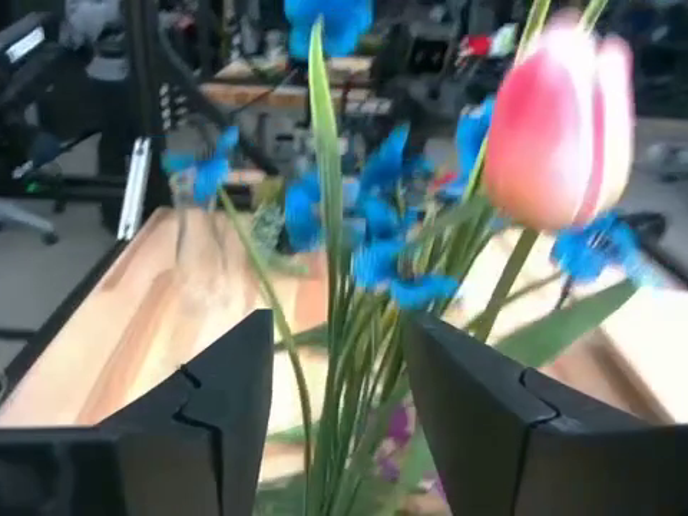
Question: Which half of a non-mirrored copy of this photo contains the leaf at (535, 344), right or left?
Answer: right

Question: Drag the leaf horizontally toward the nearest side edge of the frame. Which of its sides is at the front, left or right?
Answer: right

